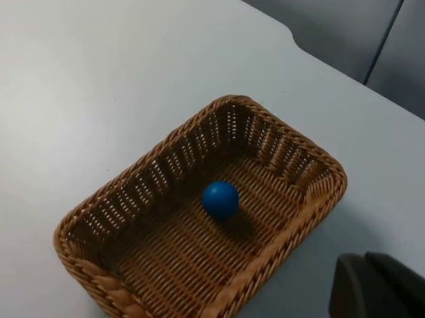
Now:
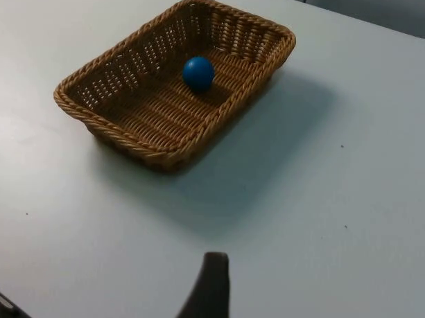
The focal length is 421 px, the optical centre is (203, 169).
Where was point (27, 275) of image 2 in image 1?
out of view
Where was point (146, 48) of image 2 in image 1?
[170, 161]
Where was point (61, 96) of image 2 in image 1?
[61, 243]
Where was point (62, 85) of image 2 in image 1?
[64, 223]
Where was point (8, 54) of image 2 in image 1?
[21, 129]
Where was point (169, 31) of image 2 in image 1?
[200, 136]
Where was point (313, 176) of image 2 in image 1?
out of view
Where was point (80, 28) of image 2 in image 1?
[104, 98]
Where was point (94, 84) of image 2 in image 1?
[104, 211]
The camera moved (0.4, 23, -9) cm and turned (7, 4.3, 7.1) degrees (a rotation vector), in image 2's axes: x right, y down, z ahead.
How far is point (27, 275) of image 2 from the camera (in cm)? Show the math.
Same point in image 1: out of view, so can't triangulate
Depth ≈ 41.9 cm
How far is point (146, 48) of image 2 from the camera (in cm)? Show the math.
Same point in image 1: (170, 161)
Lens distortion: small
Corrected for the turn = (170, 161) rotated by (-7, -4.3, -7.1) degrees = (140, 219)
Parallax in y = 219 - 48 = 171 px
Pixels from centre = 219 - 169 = 50 px
Depth = (focal length · move down - pixels from centre · move ahead) / parallax = (421 · 23 - 50 · (-9)) / 171 = (9683 - (-450)) / 171 = 10133 / 171 = 59.3 cm
